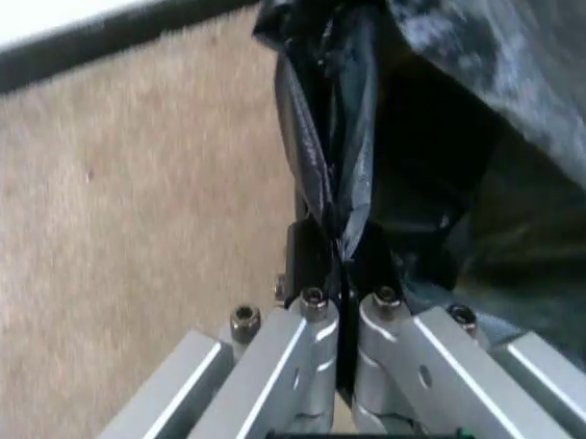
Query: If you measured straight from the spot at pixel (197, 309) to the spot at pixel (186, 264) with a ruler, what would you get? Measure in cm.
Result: roughly 4.7 cm
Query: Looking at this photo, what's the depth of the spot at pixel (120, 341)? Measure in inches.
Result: The depth is 16.1 in.
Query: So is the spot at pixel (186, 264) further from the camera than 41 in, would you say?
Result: no
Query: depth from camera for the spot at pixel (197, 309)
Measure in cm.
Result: About 41.7 cm from the camera.
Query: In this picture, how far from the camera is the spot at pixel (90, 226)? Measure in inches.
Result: Around 17.7 in.
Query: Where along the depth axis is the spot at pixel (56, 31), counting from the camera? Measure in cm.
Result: Looks like 46.8 cm.
